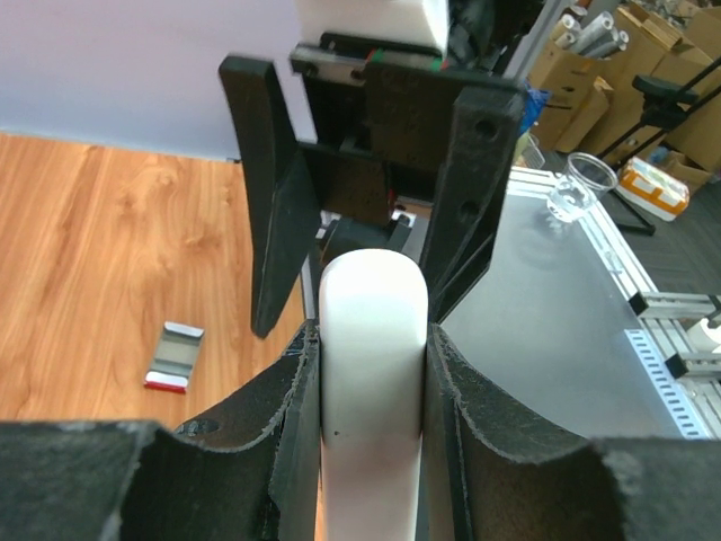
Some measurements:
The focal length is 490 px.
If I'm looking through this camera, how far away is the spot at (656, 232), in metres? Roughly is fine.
2.67

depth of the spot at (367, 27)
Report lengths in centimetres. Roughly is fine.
18

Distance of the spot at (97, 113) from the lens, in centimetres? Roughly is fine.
69

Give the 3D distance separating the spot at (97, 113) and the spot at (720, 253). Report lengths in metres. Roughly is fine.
3.19

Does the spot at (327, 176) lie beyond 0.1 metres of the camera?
Yes

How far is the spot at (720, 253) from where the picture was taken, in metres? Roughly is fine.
2.72

